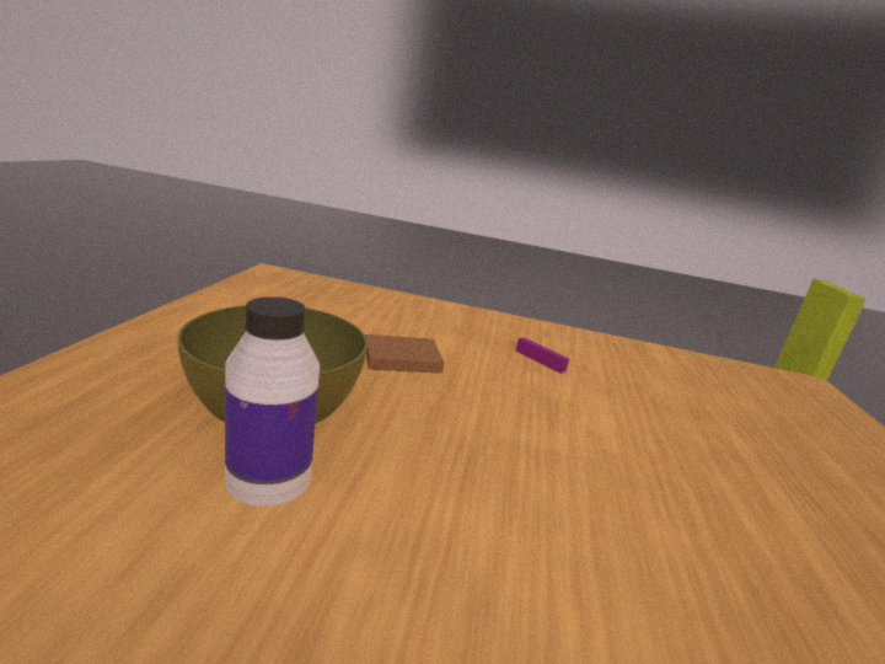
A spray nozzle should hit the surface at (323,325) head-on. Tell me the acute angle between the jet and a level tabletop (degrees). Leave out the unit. 7
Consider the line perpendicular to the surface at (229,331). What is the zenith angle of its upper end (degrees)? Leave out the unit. 77
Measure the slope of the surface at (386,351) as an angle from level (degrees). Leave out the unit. 0
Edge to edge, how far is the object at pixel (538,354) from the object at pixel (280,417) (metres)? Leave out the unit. 0.290
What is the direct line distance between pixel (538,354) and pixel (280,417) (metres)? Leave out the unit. 0.329
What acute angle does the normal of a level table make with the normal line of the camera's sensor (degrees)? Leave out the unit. 69
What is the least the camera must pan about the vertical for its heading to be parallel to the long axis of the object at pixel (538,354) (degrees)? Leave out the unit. 48
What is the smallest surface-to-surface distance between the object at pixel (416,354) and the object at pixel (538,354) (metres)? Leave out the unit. 0.096
